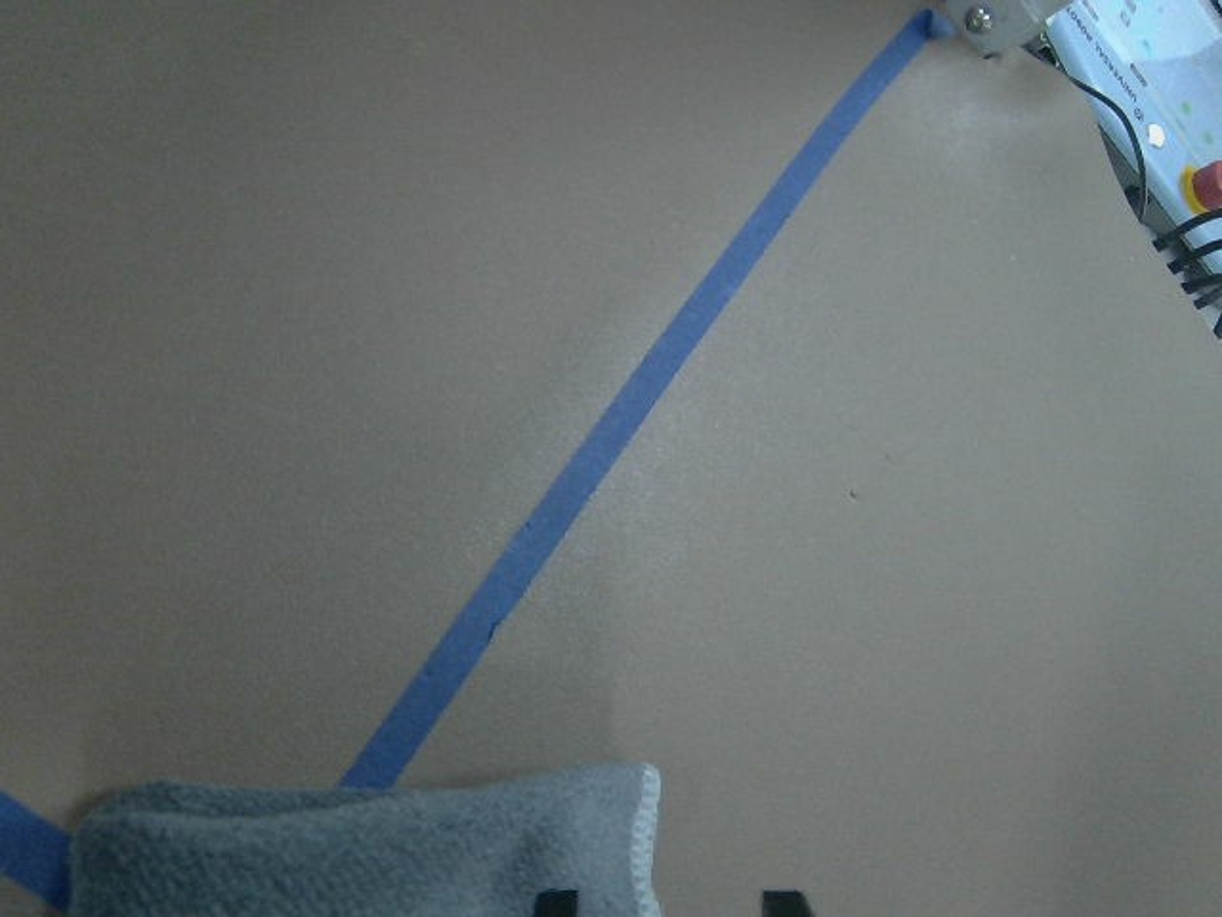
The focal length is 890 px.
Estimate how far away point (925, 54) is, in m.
0.327
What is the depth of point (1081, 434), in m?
0.335
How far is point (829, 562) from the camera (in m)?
0.262
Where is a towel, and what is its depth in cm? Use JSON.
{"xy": [167, 849], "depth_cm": 16.4}
